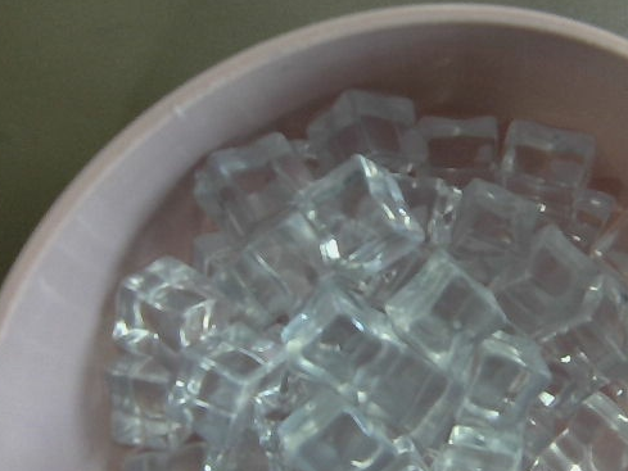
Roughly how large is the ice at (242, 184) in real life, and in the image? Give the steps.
Actual span ≈ 2.9 cm
Edges: (207, 212), (293, 147)
Apparent span = √((293 − 207)² + (212 − 147)²) = 108 px
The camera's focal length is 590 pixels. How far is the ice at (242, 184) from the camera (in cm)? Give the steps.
Depth = focal length × actual span / apparent span = 590 × 2.9 / 108 = 15.8 cm
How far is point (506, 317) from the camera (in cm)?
17.2
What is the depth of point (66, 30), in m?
0.188
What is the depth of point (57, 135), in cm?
19.2
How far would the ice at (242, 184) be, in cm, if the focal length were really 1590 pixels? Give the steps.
Depth = focal length × actual span / apparent span = 1590 × 2.9 / 108 = 42.7 cm
